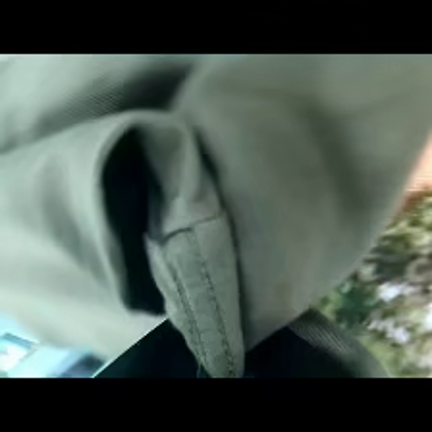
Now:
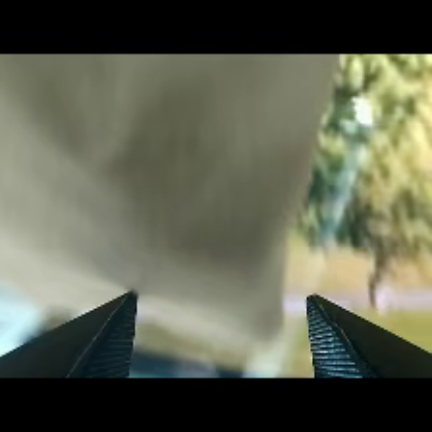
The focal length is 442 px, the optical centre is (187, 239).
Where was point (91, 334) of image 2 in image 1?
on the gripper
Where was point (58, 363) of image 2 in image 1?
on the gripper
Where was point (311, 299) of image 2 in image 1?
on the gripper
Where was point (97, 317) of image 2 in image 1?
on the gripper
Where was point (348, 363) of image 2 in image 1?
on the gripper
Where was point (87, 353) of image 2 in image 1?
on the gripper
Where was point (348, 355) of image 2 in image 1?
on the gripper
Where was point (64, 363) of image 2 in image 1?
on the gripper
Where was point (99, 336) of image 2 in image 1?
on the gripper
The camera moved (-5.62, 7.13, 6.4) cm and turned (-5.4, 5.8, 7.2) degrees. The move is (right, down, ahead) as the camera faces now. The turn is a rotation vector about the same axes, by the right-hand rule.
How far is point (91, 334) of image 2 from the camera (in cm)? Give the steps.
Match in image 1: it moves with the camera, so can't triangulate
Depth by eye ~ 12.5 cm
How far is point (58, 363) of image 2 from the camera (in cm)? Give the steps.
Match in image 1: it moves with the camera, so can't triangulate
Depth by eye ~ 10.6 cm
